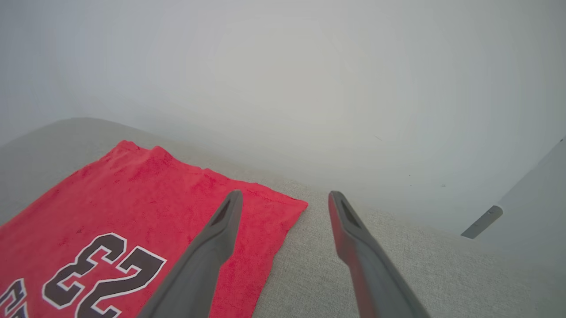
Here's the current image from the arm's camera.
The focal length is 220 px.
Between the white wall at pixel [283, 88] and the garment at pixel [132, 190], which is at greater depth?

the white wall

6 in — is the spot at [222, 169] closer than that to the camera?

no

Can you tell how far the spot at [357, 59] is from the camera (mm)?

367 mm

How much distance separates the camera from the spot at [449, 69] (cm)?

33.0 cm

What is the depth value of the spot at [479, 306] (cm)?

23.1 cm

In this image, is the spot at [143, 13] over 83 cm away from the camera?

no

